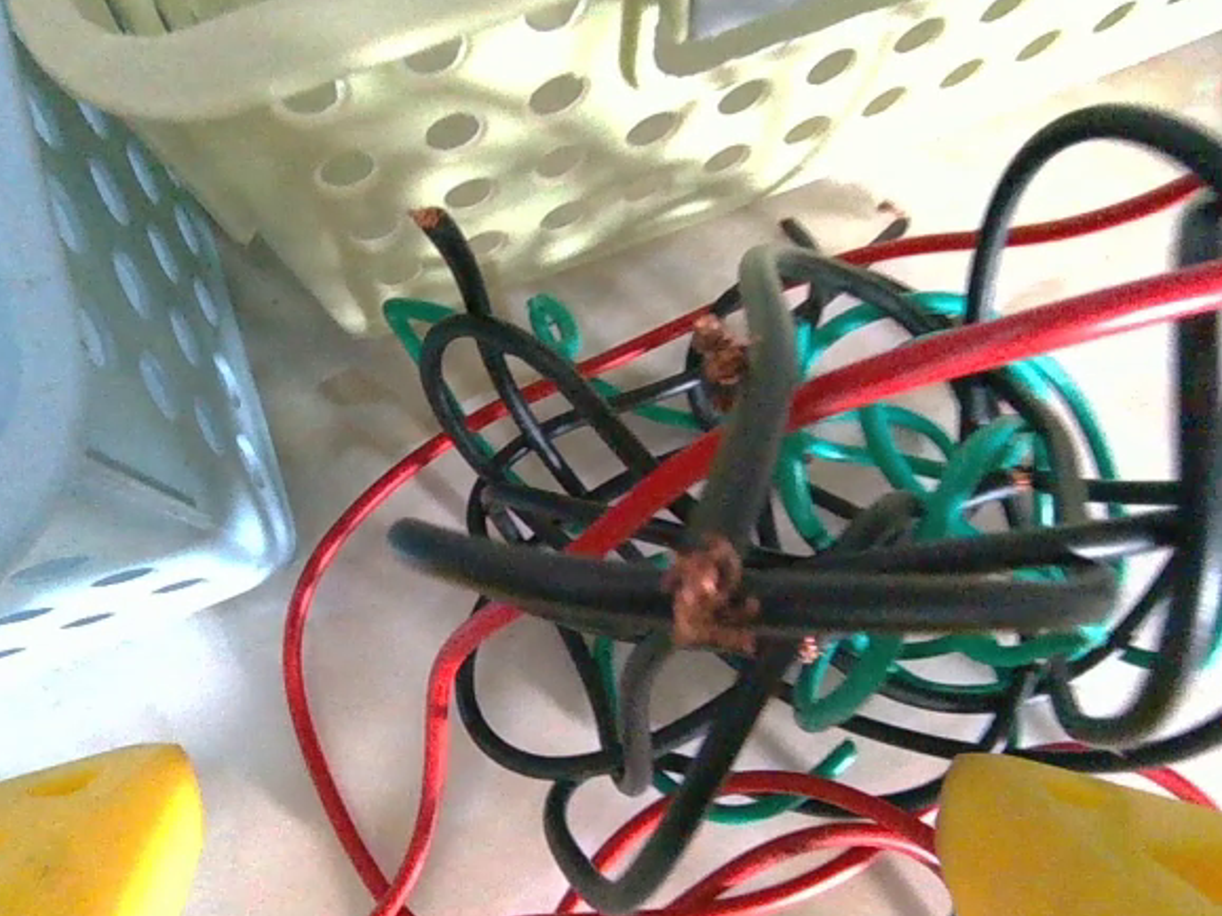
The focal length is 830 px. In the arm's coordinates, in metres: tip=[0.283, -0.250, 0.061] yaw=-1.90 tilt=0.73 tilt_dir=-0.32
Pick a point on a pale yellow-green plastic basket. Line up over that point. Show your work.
Pale yellow-green plastic basket: at (558, 66)
Spot straight below the gripper: (568, 777)
Offset right in the picture ≈ -0.002 m
Offset up in the picture ≈ 0.086 m
Picture right, in the arm's axes = (cos(yaw), sin(yaw)) = (cos(-1.90), sin(-1.90)) = (-0.323, -0.946)
Picture up, in the arm's axes = (-sin(yaw), cos(yaw)) = (0.946, -0.323)
Move = offset right × picture right + offset up × picture up = -0.002 × (-0.323, -0.946) + 0.086 × (0.946, -0.323) = (0.082, -0.026) m
New position = tip + move = (0.283, -0.250) + (0.082, -0.026) = (0.365, -0.276) m
Length of the move = √(0.082² + (-0.026)²) = 0.086 m
Lined up to begin with (within 0.02 m)? 0.086 ≥ 0.02, so no
